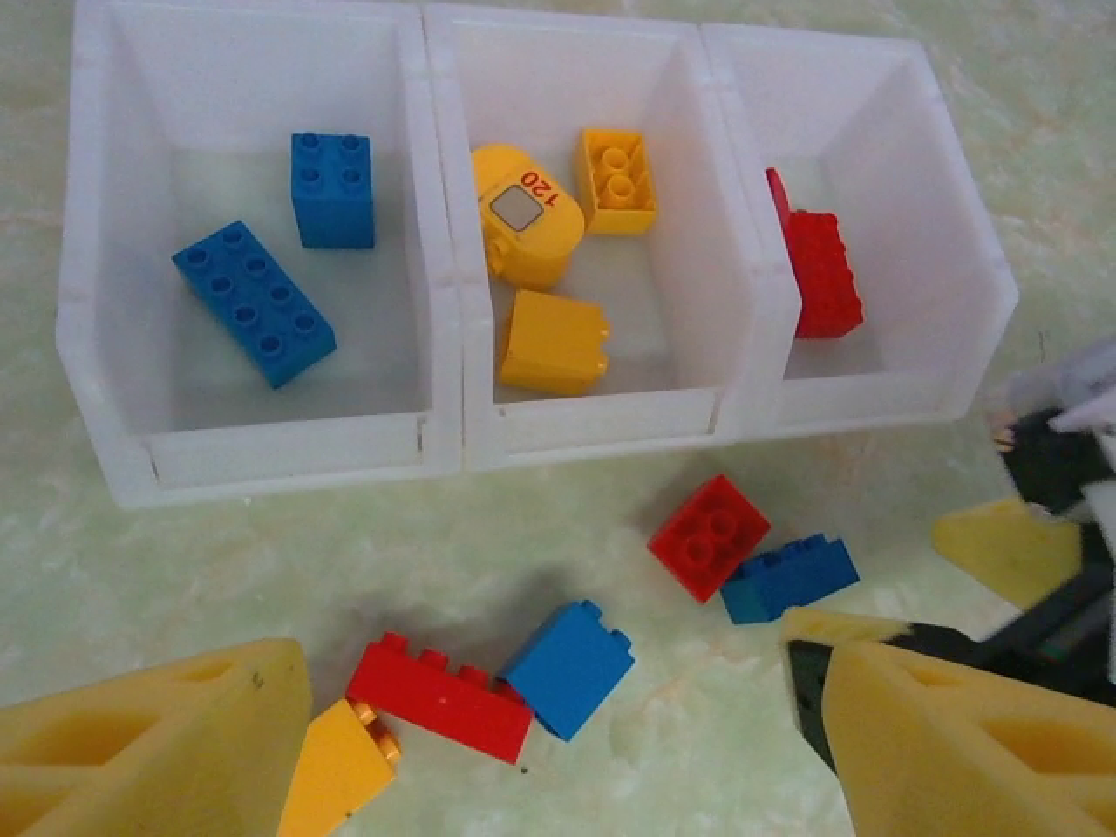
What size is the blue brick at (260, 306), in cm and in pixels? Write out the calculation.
True size ≈ 6.7 cm
Edges: (205, 239), (309, 366)
Size in pixels = √((309 - 205)² + (366 - 239)²) = 164 px
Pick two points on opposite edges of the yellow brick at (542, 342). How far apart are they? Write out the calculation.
True size ≈ 4.3 cm
Edges: (504, 335), (603, 354)
Size in pixels = √((603 - 504)² + (354 - 335)²) = 101 px
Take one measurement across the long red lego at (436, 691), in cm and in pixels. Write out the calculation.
True size ≈ 6.3 cm
Edges: (361, 663), (528, 727)
Size in pixels = √((528 - 361)² + (727 - 663)²) = 179 px
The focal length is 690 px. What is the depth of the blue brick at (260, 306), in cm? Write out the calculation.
Distance = focal length · true size / size in pixels = 690 · 6.7 / 164 = 28.2 cm
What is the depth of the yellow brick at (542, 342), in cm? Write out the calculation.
Distance = focal length · true size / size in pixels = 690 · 4.3 / 101 = 29.4 cm
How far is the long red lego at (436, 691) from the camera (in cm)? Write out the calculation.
Distance = focal length · true size / size in pixels = 690 · 6.3 / 179 = 24.3 cm
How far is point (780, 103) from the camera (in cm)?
34.6
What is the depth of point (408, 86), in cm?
25.8
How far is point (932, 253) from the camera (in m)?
0.327
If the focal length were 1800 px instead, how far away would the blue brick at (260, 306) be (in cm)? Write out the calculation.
Distance = focal length · true size / size in pixels = 1800 · 6.7 / 164 = 73.5 cm
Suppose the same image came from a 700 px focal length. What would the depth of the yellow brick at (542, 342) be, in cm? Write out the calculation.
Distance = focal length · true size / size in pixels = 700 · 4.3 / 101 = 29.8 cm
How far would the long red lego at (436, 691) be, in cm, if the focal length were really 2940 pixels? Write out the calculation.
Distance = focal length · true size / size in pixels = 2940 · 6.3 / 179 = 103.5 cm
